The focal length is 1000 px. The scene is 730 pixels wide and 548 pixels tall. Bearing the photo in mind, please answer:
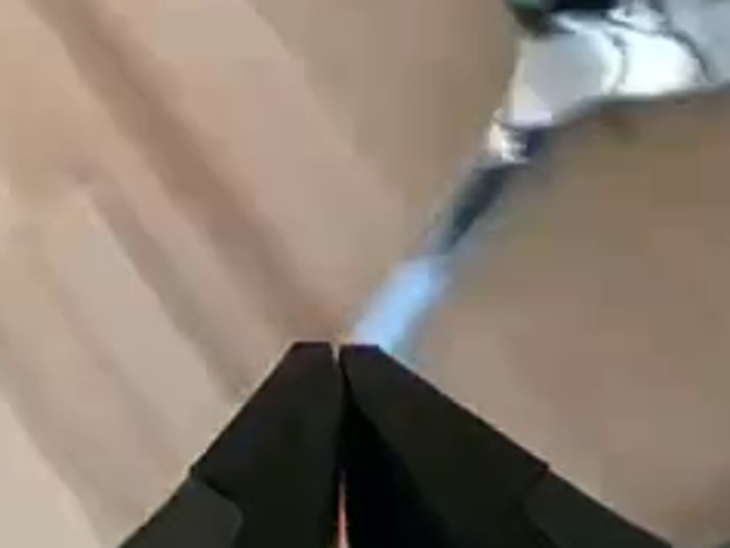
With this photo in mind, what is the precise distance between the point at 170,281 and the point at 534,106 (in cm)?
6.4

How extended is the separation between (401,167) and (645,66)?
34 mm

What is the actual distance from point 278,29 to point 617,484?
7.6cm

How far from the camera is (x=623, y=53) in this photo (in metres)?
0.117

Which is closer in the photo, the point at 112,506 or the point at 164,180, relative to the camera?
the point at 164,180

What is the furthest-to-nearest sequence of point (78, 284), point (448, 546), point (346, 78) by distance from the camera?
point (78, 284) → point (346, 78) → point (448, 546)

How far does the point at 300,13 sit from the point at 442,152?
2.7cm

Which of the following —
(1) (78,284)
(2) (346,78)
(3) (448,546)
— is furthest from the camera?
(1) (78,284)

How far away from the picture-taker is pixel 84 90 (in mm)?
152

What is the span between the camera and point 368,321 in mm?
145

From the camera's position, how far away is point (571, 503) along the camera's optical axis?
2.88 inches

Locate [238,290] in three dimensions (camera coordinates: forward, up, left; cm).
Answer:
(15.2, -0.2, 2.0)

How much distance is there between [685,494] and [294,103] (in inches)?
2.83

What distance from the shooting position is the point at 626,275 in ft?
0.420

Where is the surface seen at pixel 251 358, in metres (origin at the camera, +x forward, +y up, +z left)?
(0.156, -0.013, 0.018)

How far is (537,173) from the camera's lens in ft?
0.421

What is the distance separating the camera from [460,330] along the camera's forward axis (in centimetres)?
14.0

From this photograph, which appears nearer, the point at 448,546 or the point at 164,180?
the point at 448,546

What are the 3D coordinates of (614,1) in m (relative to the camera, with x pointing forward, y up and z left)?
(0.114, 0.031, -0.027)

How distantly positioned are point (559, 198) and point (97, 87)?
0.236 ft

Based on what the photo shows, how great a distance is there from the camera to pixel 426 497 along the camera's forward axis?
0.074 meters

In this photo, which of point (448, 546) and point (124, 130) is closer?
point (448, 546)

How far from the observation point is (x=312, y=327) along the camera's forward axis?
5.87 inches
